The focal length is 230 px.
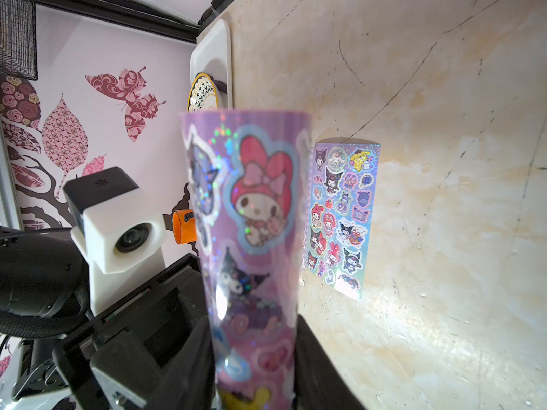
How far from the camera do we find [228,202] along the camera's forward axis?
5.4 centimetres

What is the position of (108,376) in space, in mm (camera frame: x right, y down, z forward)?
(-85, 82, 112)

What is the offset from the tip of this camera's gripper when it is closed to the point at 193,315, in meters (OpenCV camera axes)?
(-0.043, 0.019, 0.051)

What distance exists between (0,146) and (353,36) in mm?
680

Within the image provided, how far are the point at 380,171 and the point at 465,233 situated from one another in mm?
83

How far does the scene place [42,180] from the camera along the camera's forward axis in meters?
0.49

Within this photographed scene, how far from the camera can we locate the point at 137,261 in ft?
0.39

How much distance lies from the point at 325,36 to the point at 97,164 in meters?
0.60

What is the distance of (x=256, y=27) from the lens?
14.99 inches

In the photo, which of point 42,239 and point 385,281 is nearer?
point 42,239

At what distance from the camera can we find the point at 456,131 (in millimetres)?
198

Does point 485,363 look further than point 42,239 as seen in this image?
Yes

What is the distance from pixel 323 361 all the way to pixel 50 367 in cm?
26.5

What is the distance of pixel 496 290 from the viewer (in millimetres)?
193

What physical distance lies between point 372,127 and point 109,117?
62.4 centimetres

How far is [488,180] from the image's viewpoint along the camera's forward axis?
0.19 metres

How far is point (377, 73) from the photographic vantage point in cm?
23.9

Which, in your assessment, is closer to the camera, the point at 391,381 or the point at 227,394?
the point at 227,394

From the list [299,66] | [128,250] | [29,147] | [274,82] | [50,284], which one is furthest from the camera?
[29,147]

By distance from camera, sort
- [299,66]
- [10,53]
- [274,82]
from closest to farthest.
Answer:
1. [299,66]
2. [274,82]
3. [10,53]

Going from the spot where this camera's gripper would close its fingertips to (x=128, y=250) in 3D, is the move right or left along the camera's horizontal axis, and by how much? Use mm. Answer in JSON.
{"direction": "left", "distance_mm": 67}

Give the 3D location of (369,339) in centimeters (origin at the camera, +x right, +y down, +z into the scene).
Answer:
(10.8, 14.3, 28.2)

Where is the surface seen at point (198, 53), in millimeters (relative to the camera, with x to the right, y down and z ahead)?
(-193, -360, 554)

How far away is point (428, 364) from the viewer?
9.32 inches

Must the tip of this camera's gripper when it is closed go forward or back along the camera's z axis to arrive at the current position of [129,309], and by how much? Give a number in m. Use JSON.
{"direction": "forward", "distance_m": 0.043}

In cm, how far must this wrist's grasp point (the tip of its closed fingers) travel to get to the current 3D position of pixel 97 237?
7.9

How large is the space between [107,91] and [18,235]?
1.754 ft
